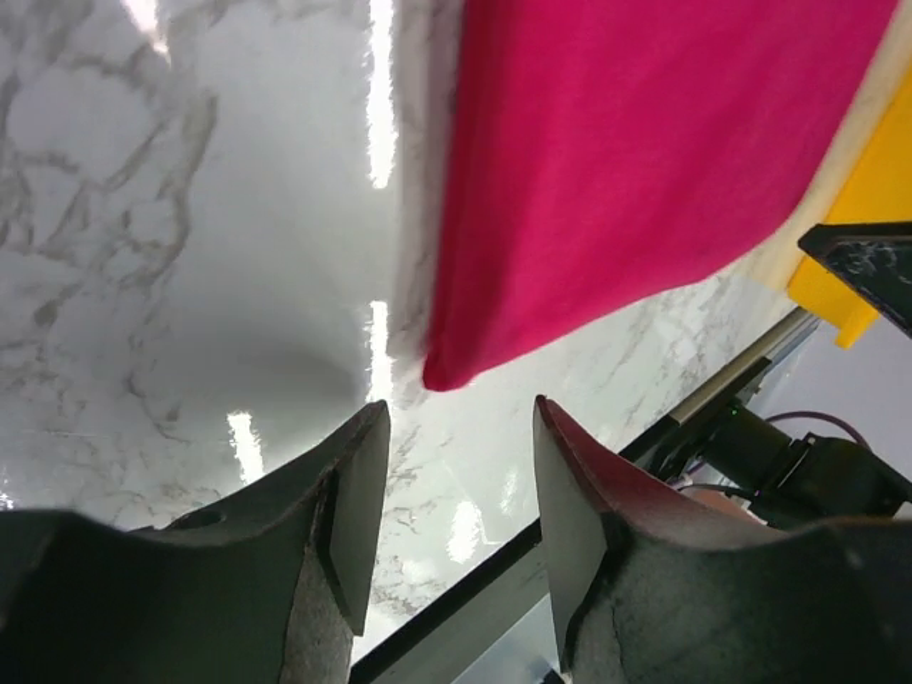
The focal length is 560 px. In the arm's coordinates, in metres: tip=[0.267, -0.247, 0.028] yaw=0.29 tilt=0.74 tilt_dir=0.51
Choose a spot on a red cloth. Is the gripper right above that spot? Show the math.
Red cloth: at (634, 141)
Spot straight below the gripper: (425, 386)
Gap right in the picture: about 0.066 m
Gap up in the picture: about 0.054 m
Picture right, in the arm's axes = (cos(yaw), sin(yaw)) = (cos(0.29), sin(0.29)) = (0.958, 0.286)
Picture up, in the arm's axes = (-sin(yaw), cos(yaw)) = (-0.286, 0.958)
Move = gap right * picture right + gap up * picture up = 0.066 * (0.958, 0.286) + 0.054 * (-0.286, 0.958) = (0.048, 0.071) m
Target = tip + move = (0.267, -0.247) + (0.048, 0.071) = (0.315, -0.176) m
Length of the move = sqrt(0.048^2 + 0.071^2) = 0.086 m
Lined up (within 0.02 m)? 0.086 >= 0.02, so no
